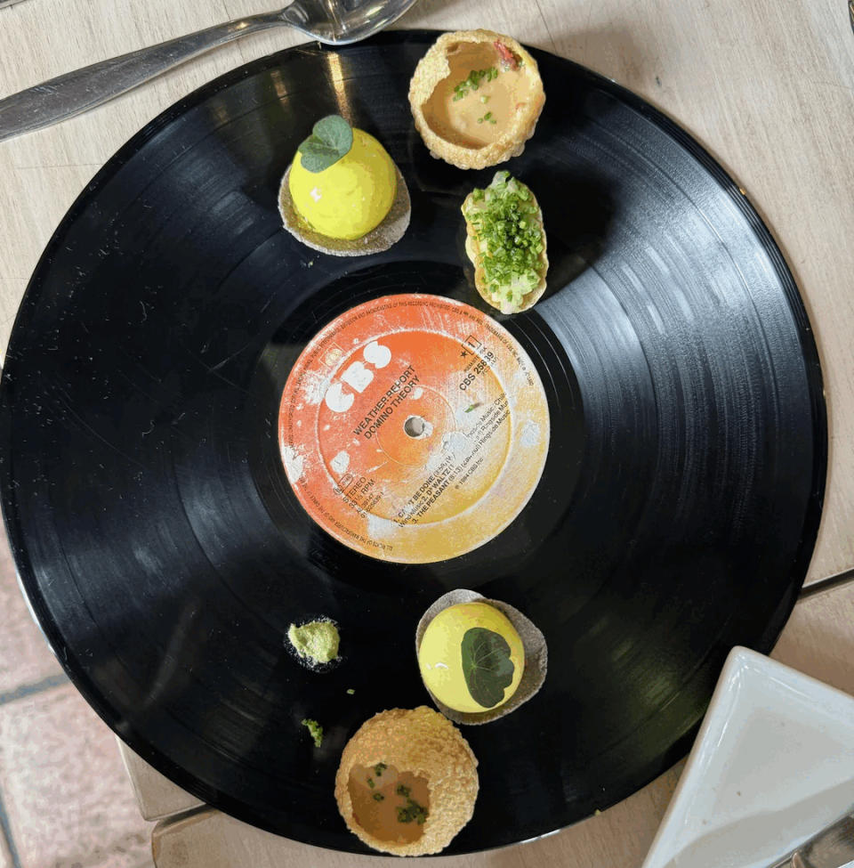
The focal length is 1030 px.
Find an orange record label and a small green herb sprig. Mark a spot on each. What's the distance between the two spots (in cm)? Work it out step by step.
Orange record label: at (414, 428), depth ~ 38.6 cm
Small green herb sprig: at (326, 143), depth ~ 35.0 cm
Offset in the image plane ~ 10.1 cm
Depth offset = 38.6 - 35.0 = 3.6 cm
Straight-line distance = sqrt(offset in the image plane**2 + depth offset**2) = sqrt(10.1**2 + 3.6**2) = 10.7 cm
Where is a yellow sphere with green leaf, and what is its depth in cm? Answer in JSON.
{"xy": [342, 180], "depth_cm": 35.7}
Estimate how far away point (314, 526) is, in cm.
38.2
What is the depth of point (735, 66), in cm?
38.5
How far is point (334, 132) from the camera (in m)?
0.348
